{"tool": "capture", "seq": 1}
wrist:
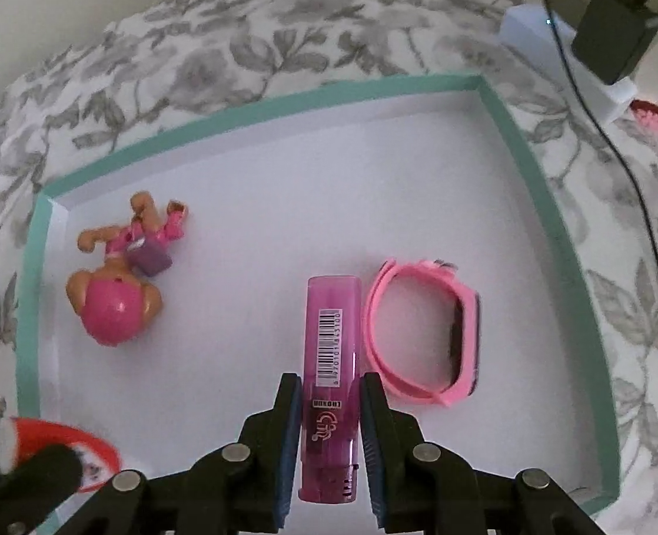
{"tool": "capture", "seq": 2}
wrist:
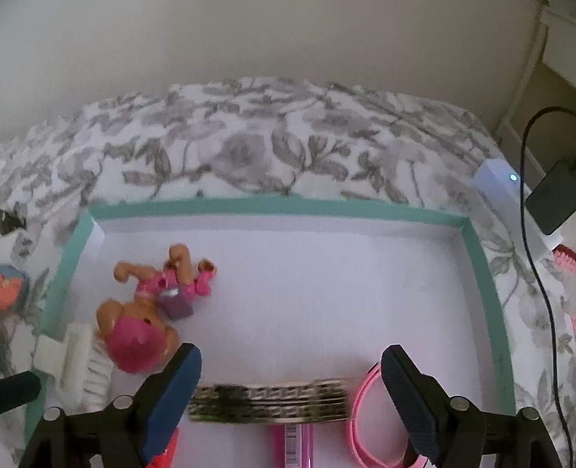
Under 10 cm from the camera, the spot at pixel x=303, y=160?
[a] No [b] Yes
[a] No
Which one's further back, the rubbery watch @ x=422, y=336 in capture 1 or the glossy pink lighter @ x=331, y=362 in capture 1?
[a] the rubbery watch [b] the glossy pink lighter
[a] the rubbery watch
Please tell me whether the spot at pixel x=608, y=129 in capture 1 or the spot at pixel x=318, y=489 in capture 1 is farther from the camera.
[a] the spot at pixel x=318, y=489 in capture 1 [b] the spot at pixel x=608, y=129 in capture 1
[b] the spot at pixel x=608, y=129 in capture 1
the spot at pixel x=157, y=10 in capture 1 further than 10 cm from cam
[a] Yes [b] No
[a] Yes
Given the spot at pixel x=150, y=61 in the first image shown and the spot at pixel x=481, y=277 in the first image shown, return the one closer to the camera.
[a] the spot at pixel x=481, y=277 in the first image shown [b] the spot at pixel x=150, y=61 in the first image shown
[a] the spot at pixel x=481, y=277 in the first image shown
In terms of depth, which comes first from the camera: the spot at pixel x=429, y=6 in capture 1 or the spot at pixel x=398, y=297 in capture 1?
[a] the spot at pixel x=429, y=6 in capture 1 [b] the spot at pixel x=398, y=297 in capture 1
[b] the spot at pixel x=398, y=297 in capture 1
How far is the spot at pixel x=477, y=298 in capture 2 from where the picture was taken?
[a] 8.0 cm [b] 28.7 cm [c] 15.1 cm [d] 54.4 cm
[c] 15.1 cm
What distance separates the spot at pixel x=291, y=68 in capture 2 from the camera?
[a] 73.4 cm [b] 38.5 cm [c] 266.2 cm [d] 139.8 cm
[b] 38.5 cm
